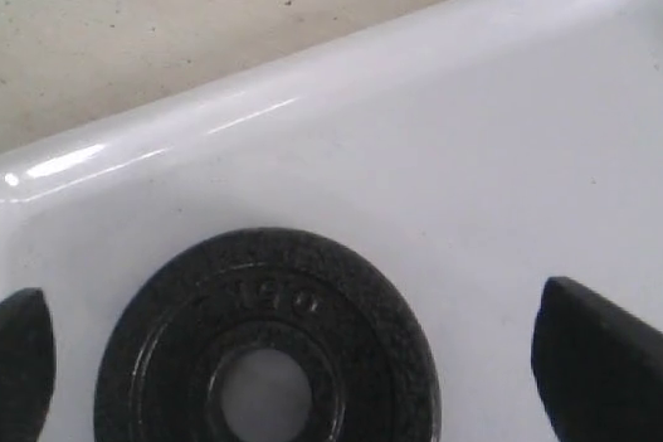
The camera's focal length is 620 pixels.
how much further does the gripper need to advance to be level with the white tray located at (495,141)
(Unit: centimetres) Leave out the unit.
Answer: 8.4
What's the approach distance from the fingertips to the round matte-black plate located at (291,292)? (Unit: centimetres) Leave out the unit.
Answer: 4.1
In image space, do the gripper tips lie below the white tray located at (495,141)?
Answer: yes
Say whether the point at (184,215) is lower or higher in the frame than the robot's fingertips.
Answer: higher
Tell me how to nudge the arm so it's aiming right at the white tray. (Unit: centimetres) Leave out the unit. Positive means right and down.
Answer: +6.3, -1.0
